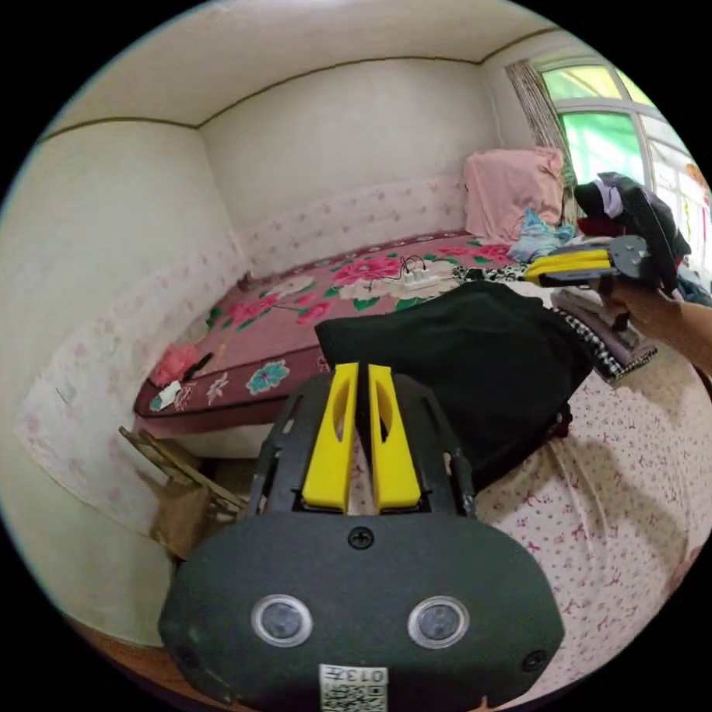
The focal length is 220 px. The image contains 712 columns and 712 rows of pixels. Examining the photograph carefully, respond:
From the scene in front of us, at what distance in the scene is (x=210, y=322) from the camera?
4.976 feet

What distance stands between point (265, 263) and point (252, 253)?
168mm

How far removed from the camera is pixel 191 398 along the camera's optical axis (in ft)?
2.674

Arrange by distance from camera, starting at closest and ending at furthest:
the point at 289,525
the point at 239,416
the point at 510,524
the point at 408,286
the point at 289,525, the point at 510,524, the point at 239,416, the point at 408,286

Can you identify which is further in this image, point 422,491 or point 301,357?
point 301,357

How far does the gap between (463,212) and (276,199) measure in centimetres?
162.3

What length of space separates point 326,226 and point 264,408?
1622mm

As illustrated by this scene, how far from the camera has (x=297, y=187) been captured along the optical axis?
1502 millimetres

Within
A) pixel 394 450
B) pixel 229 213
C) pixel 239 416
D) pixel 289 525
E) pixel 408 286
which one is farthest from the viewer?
pixel 229 213

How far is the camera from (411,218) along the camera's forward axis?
1626mm

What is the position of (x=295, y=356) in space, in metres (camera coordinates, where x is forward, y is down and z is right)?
(0.827, -0.002, -0.235)

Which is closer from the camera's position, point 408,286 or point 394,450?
point 394,450

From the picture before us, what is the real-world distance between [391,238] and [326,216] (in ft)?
1.909

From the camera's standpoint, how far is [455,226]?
163.8 centimetres

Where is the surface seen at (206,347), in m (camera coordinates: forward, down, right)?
(1.181, -0.064, -0.931)

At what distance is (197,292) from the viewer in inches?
55.40

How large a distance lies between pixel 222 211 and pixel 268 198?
19.24 inches

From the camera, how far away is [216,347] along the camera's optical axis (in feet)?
3.734

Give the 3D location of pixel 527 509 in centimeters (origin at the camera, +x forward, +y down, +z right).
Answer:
(23.9, 25.5, 28.9)

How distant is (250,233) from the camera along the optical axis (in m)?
1.711

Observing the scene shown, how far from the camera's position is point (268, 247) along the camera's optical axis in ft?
5.883

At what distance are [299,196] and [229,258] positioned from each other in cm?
83.2
